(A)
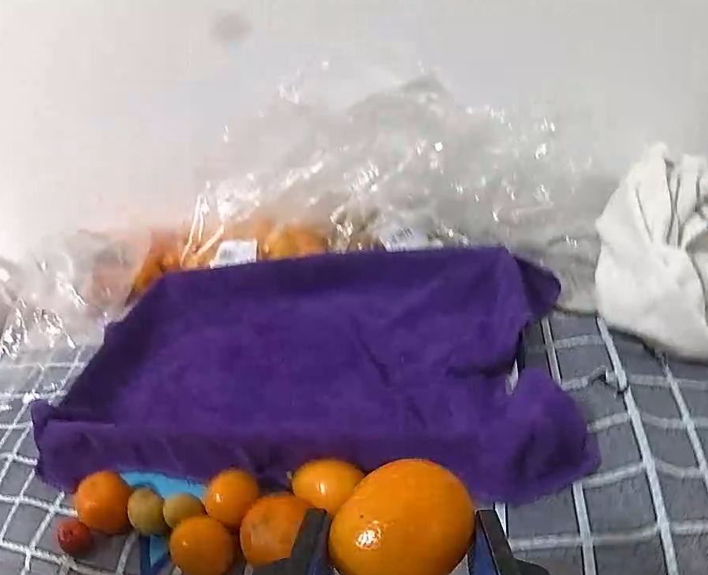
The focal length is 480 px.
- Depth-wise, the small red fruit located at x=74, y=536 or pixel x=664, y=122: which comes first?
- The small red fruit located at x=74, y=536
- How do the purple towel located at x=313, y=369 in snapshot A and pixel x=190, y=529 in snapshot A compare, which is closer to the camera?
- Pixel x=190, y=529 in snapshot A
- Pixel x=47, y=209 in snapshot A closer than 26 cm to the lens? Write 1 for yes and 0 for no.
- 0
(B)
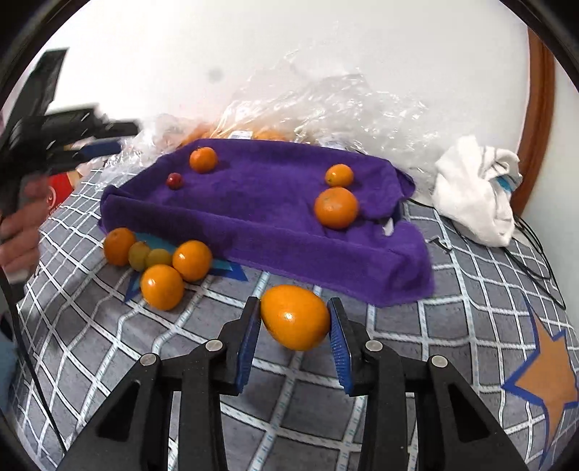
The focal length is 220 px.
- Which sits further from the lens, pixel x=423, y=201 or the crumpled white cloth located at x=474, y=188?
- Pixel x=423, y=201
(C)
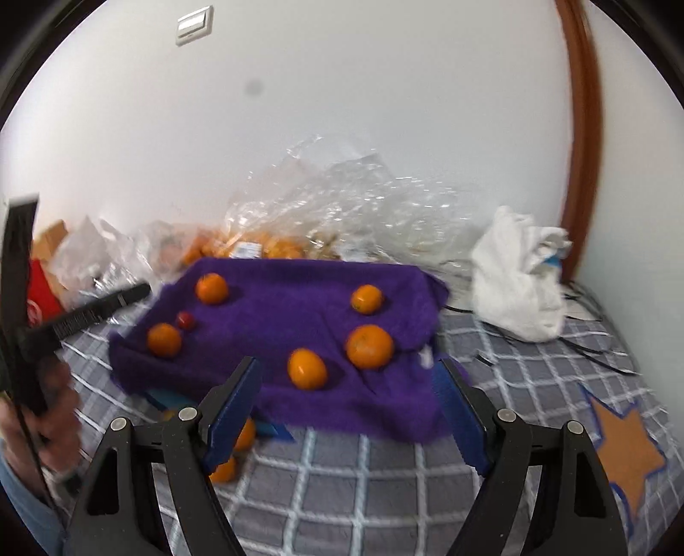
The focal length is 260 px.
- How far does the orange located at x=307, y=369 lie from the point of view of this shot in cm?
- 20.8 cm
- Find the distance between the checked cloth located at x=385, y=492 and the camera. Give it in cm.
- 14.3 cm
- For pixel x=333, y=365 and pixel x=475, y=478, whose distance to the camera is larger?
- Pixel x=333, y=365
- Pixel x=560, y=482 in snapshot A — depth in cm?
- 21.9 cm
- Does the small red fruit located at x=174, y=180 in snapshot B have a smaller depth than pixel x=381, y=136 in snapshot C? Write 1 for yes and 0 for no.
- 1
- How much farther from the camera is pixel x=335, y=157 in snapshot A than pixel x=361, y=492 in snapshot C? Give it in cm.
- 36.1 cm
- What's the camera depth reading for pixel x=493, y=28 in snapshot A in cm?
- 44.5 cm
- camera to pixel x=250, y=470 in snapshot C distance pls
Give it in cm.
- 15.6 cm
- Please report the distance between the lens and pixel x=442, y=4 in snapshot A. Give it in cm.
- 44.2 cm
